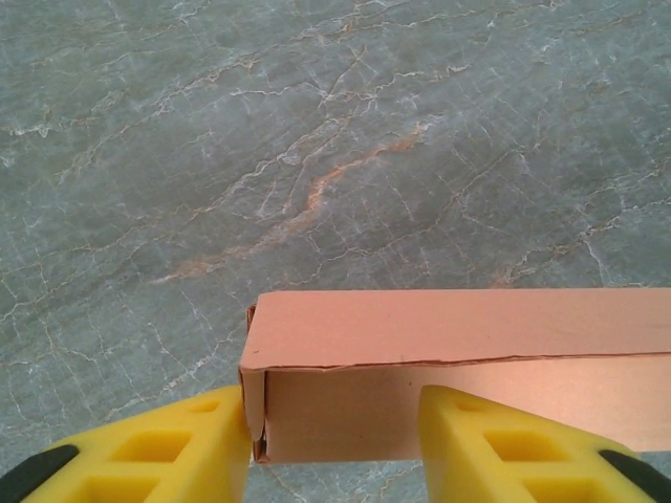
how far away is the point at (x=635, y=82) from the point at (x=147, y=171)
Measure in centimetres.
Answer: approximately 31 cm
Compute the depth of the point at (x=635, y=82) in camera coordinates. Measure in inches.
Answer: approximately 10 in
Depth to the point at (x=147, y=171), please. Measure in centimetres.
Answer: approximately 23 cm
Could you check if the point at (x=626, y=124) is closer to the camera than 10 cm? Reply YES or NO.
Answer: NO
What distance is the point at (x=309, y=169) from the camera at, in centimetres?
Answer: approximately 24 cm
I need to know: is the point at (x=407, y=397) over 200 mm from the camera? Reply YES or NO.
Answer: NO
